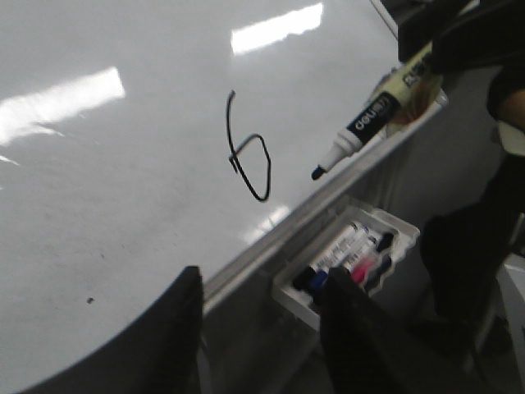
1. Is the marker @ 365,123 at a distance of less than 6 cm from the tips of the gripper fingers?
nope
